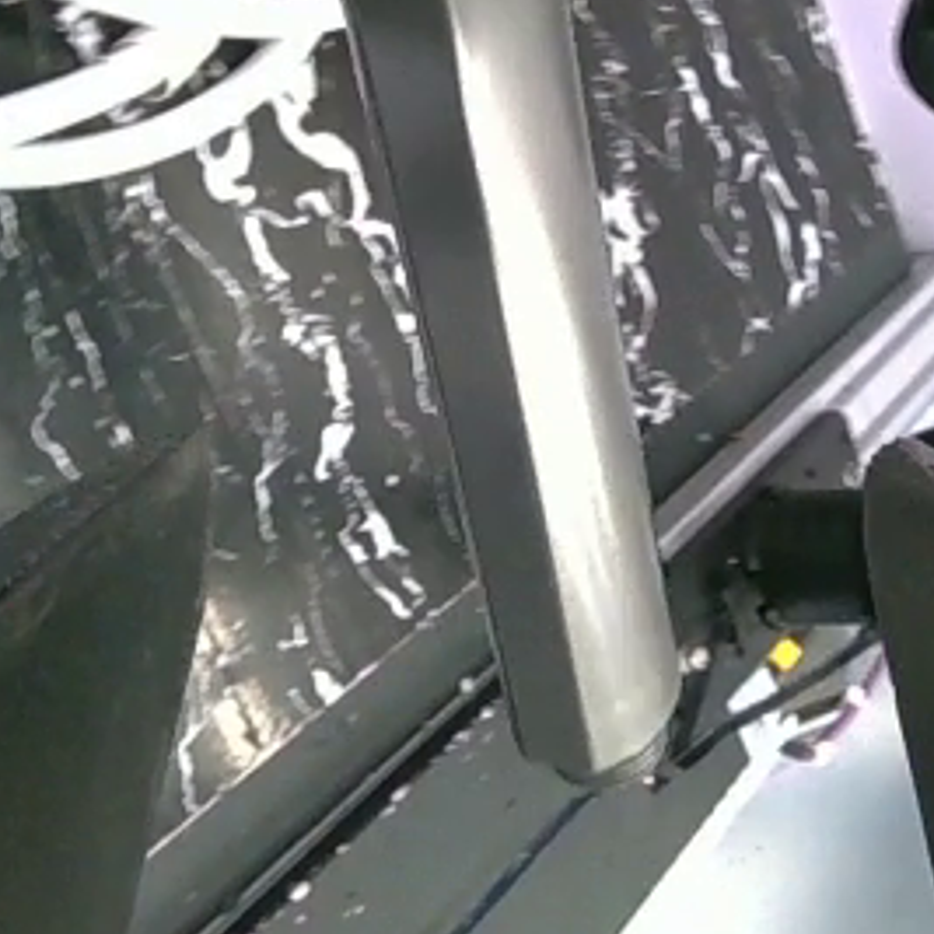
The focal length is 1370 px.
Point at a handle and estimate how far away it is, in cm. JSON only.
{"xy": [463, 40], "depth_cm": 14.6}
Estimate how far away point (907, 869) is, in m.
0.730
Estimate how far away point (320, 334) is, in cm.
48.7
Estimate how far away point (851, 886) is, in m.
0.688
